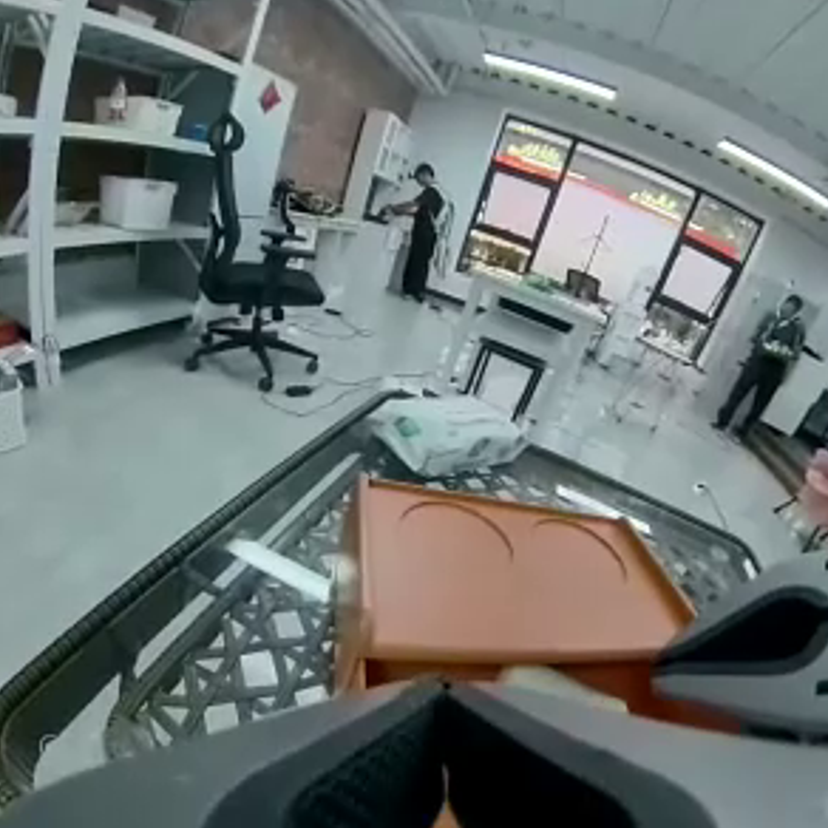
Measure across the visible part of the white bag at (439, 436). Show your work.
Physical span ≈ 19.6 cm
Edge pixels: (372, 436), (526, 436)
Span in the image = 526 − 372 = 154 px
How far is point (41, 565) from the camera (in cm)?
88.7
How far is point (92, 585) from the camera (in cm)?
91.3
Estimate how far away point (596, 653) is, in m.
0.240
